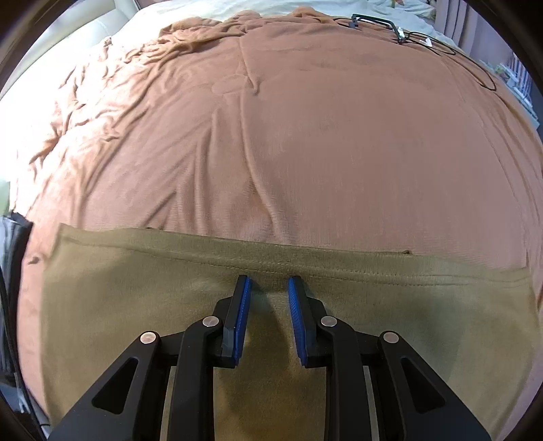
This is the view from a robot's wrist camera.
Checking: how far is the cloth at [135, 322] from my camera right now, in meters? 0.135 meters, roughly.
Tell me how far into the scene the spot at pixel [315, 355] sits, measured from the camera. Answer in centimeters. Maybe 6.9 centimeters.
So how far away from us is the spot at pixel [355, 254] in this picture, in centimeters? Roughly 13.2 centimeters.
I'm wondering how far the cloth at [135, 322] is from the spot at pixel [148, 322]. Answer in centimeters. Approximately 1.5 centimeters.
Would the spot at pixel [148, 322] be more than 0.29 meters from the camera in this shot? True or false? False
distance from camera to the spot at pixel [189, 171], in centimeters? Somewhere near 20.4 centimeters.
